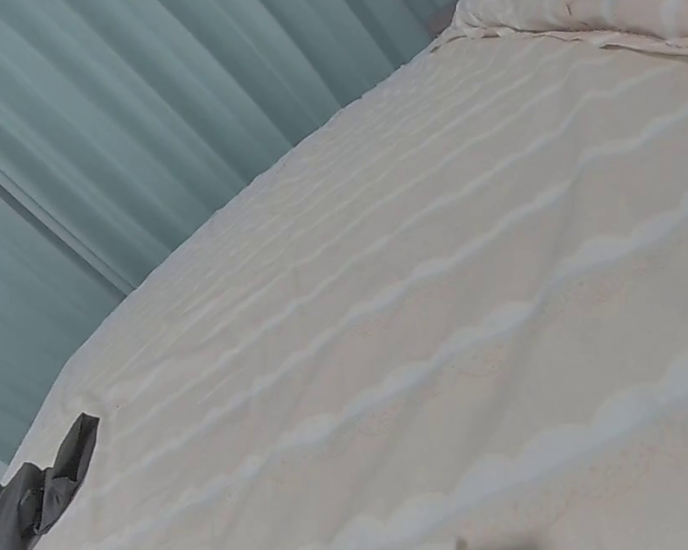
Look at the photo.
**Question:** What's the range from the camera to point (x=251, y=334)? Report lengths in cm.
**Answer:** 38.4 cm

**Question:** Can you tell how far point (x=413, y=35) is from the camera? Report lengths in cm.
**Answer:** 138.1 cm

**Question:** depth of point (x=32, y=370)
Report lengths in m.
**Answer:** 1.797 m

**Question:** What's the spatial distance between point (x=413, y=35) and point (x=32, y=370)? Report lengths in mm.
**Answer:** 2104 mm

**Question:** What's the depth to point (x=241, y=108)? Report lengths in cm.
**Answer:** 140.9 cm

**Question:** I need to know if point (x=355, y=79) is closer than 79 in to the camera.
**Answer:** yep

